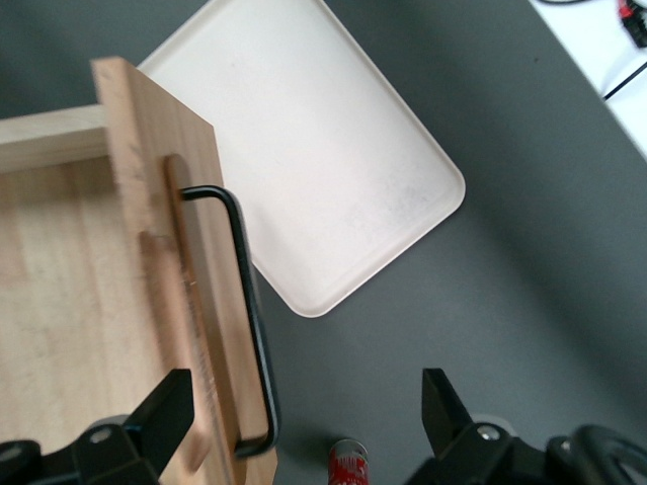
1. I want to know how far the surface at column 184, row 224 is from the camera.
Approximately 20.2 centimeters.
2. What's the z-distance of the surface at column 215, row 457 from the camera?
About 18.7 centimeters from the camera.
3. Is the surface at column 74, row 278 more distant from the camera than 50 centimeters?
No.
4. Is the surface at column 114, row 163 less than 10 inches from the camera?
Yes.
